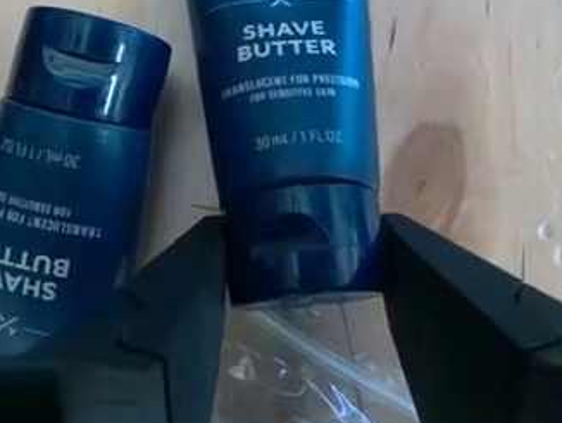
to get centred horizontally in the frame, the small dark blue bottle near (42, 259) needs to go right.
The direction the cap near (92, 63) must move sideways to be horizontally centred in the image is right.
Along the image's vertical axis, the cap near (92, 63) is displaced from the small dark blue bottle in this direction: up.
